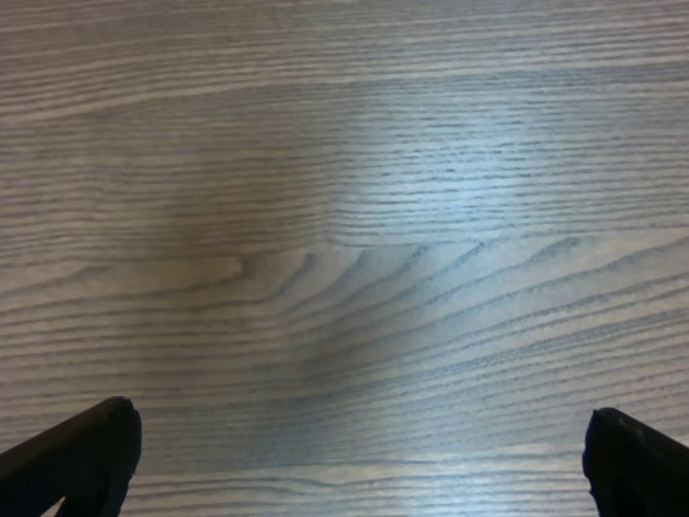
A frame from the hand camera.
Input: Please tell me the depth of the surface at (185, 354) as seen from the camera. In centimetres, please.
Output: That's 26.3 centimetres.
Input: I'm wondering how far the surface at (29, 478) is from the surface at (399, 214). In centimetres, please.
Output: The distance is about 20.8 centimetres.
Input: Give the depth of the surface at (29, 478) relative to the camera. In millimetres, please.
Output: Depth: 68 millimetres.
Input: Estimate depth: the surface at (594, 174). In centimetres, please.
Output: Close to 24.9 centimetres.
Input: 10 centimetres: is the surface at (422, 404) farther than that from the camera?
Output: yes
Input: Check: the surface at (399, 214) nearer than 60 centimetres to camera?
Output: yes
